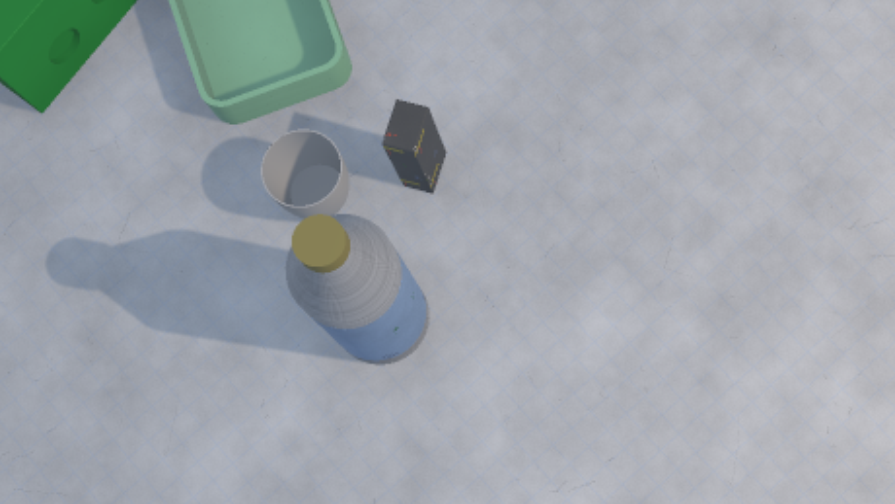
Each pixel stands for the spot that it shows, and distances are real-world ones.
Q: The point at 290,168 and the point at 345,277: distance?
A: Roughly 20.4 cm.
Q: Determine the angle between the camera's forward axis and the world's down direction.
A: Roughly 17°.
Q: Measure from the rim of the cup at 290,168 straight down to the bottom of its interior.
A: Roughly 4.9 cm.
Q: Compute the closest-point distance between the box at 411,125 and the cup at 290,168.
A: Roughly 3.2 cm.
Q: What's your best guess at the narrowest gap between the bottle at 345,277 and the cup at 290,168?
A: Roughly 4.0 cm.
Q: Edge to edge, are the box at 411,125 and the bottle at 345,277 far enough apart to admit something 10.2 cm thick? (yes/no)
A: No.
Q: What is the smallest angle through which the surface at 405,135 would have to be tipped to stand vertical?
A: Roughly 89°.
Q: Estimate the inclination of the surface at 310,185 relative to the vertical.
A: Roughly 90°.
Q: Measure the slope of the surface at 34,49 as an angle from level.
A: Roughly 90°.
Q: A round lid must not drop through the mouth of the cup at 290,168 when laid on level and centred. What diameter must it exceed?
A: Roughly 5.2 cm.
